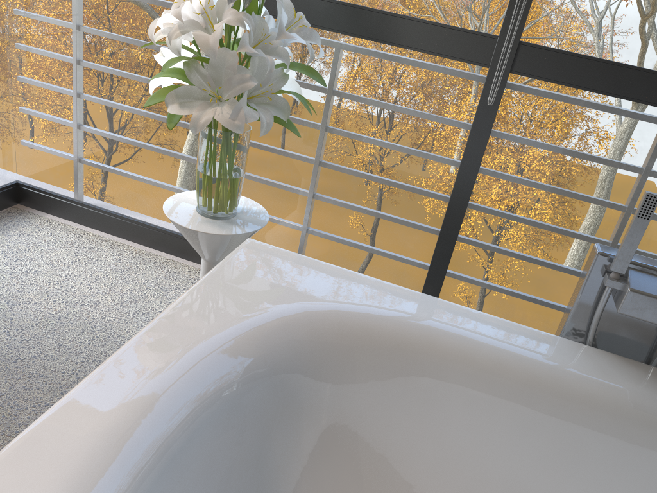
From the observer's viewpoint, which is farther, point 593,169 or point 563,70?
point 593,169

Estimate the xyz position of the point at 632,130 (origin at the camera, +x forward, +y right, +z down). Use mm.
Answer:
(13594, 7274, -2631)

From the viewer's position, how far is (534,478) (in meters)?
1.21

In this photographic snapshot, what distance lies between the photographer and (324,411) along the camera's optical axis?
1229 mm

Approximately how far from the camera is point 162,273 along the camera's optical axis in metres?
2.21

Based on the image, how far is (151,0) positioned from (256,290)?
18.3 feet

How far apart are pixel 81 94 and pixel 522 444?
6.40 m

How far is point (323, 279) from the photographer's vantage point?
137 centimetres

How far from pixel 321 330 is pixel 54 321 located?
106 centimetres

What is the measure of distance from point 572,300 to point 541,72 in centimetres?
71

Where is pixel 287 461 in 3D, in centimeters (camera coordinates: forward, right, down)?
(118, -8, 46)

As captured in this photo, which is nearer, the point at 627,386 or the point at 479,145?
the point at 627,386

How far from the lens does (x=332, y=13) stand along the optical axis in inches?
70.8

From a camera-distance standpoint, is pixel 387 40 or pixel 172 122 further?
pixel 387 40

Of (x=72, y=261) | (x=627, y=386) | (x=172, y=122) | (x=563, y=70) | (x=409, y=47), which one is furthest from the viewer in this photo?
(x=72, y=261)

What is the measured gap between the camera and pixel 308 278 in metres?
1.36

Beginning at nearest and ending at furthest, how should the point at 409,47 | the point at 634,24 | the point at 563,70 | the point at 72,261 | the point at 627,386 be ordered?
the point at 627,386, the point at 563,70, the point at 409,47, the point at 72,261, the point at 634,24

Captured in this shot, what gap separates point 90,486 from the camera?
30.4 inches

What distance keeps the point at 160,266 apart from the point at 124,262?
0.14 m

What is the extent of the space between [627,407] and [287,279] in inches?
30.6

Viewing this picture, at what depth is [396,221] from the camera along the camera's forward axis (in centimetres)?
511

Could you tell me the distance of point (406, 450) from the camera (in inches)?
49.6

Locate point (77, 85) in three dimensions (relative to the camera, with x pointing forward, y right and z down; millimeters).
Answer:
(6346, -2794, -1736)
